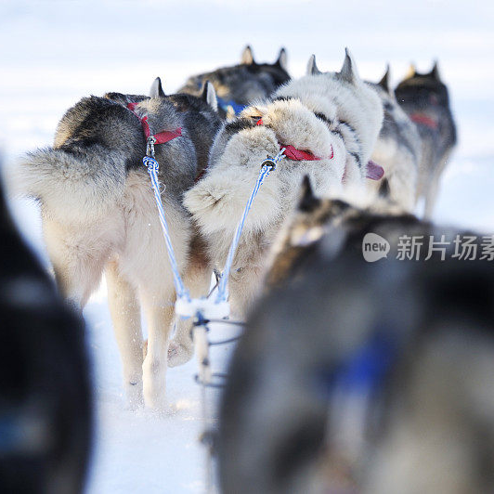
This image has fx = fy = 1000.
The true width of the gray and white husky at <123, 223> is 0.28 meters.
The distance from the rope line at <163, 223> to the blue harness strap at <240, 226> is 0.14 meters.
As far as I can tell, the rope line at <163, 223> is 1.70 meters from the camera.
